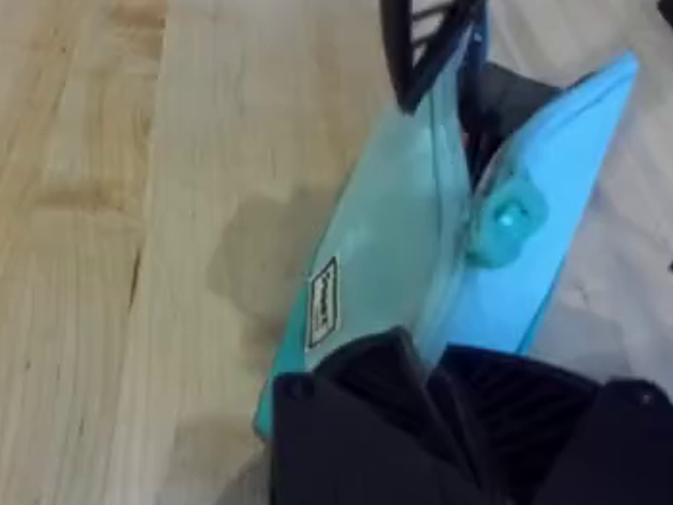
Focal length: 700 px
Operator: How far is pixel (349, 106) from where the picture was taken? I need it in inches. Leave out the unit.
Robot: 15.8
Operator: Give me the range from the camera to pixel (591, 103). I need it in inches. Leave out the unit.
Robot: 9.7
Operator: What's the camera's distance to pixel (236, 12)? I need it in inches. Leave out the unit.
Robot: 17.1
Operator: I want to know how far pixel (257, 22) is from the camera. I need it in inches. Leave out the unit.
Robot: 17.1
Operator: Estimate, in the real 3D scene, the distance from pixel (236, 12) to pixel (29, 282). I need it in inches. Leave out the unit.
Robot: 9.4
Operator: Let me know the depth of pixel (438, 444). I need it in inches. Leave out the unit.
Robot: 5.0
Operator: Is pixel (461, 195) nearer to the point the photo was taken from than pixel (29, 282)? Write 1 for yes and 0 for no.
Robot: 1
